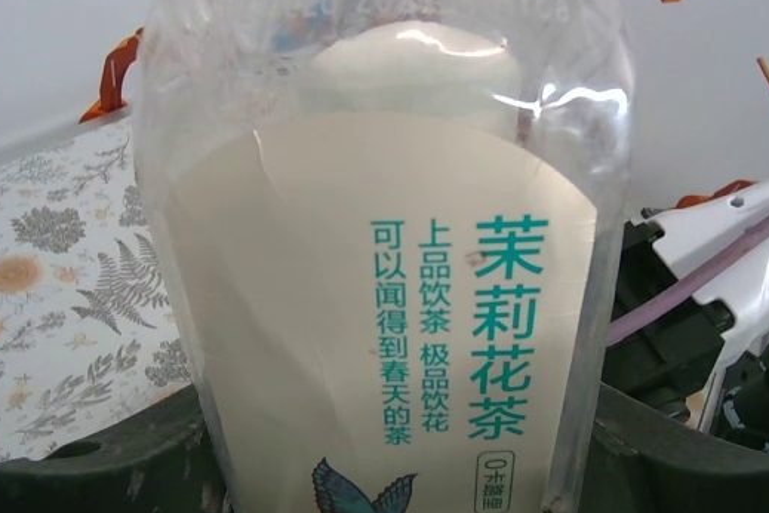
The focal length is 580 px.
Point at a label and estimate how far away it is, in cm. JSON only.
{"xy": [384, 267], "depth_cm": 5.9}
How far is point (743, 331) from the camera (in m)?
0.23
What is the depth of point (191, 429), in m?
0.08
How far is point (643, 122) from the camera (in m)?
0.81
